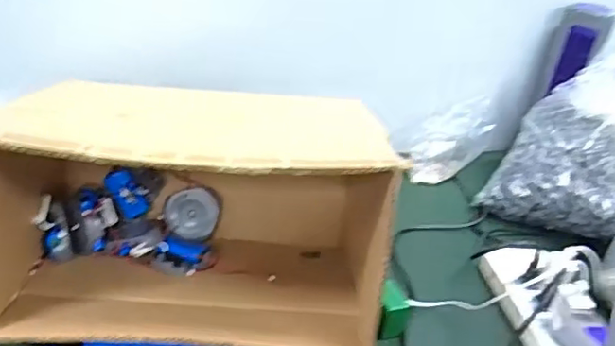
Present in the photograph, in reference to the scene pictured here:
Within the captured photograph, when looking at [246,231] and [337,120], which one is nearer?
[337,120]

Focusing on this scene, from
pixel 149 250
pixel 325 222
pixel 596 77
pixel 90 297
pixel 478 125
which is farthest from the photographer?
pixel 478 125

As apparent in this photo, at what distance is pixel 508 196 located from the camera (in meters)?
0.976

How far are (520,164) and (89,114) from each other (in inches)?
28.16

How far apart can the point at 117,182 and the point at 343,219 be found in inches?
12.80

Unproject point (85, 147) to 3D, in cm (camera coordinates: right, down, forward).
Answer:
(-20.4, -2.4, 50.5)

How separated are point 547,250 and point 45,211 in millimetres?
674

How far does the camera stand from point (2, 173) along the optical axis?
1.836 ft

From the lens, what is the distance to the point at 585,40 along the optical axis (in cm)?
105.9

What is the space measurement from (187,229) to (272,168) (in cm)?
31.9

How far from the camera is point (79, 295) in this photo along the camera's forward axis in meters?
0.657

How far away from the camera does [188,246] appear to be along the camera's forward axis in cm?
75.8

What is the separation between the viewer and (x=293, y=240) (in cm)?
83.0

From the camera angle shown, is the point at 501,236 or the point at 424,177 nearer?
the point at 501,236

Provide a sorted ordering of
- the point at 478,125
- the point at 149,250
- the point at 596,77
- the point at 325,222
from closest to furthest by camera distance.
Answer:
1. the point at 149,250
2. the point at 325,222
3. the point at 596,77
4. the point at 478,125

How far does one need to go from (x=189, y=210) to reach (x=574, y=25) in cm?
78.7

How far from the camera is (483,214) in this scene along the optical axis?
99.6 cm

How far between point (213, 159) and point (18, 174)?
0.252 m

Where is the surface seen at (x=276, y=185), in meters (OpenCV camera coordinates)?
(-0.047, 0.019, 0.834)

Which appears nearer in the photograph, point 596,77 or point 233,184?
point 233,184

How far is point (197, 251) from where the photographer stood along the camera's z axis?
2.445 ft

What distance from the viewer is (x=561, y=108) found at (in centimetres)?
105.0

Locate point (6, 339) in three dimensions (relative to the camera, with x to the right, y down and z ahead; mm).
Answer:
(-309, 171, 554)
